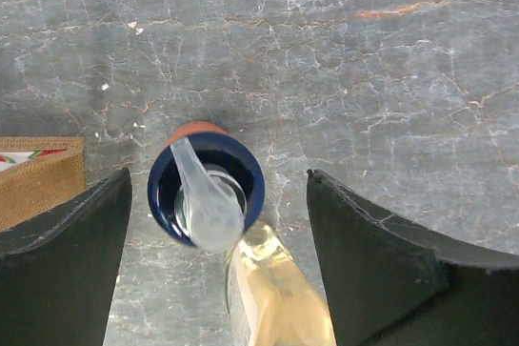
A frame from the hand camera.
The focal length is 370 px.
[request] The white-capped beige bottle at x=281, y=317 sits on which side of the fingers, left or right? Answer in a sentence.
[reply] Aligning the TCP with the white-capped beige bottle at x=281, y=317 requires a shift to the right.
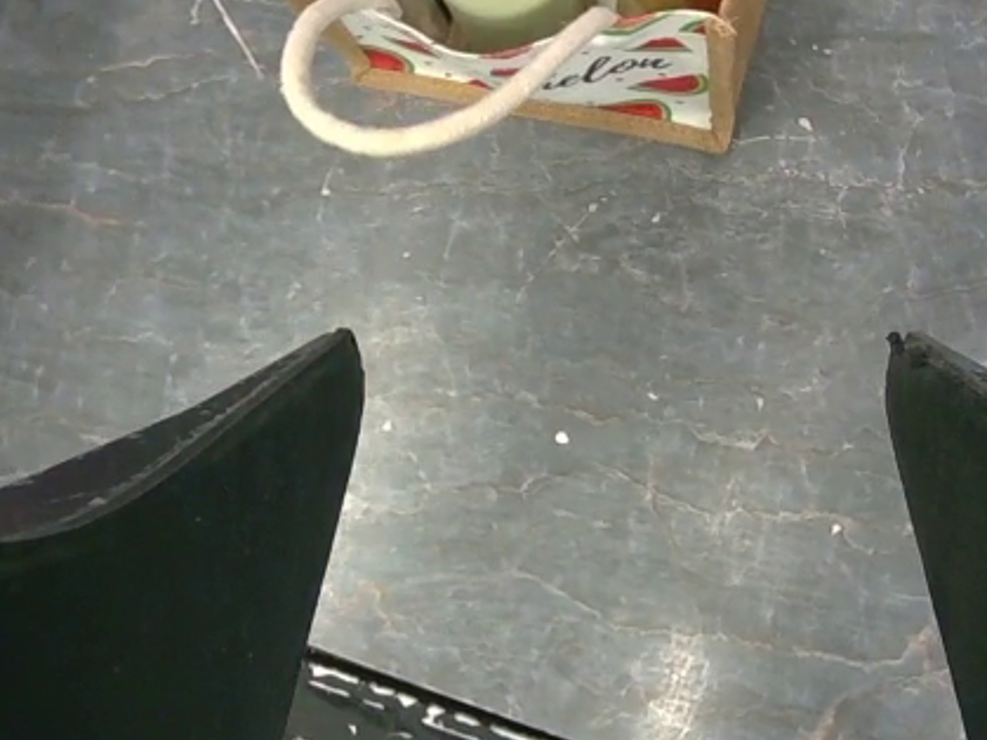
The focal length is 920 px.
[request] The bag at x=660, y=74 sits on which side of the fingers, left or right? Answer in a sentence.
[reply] Aligning the TCP with the bag at x=660, y=74 requires a shift to the right.
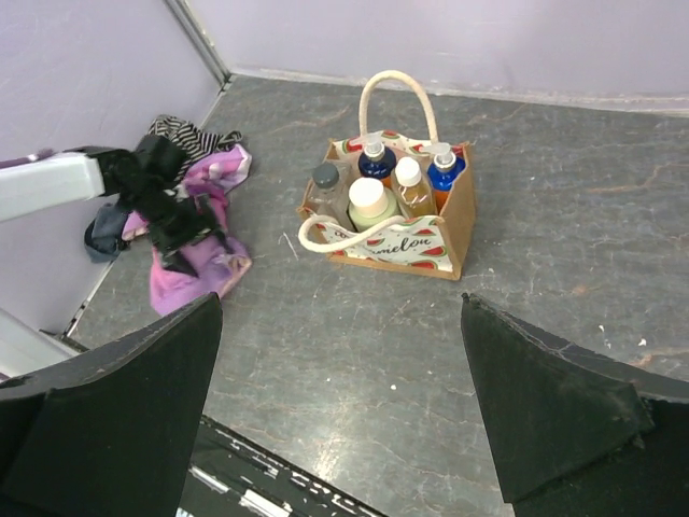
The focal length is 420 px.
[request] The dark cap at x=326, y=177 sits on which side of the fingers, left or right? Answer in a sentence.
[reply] Aligning the TCP with the dark cap at x=326, y=177 requires a shift to the left.
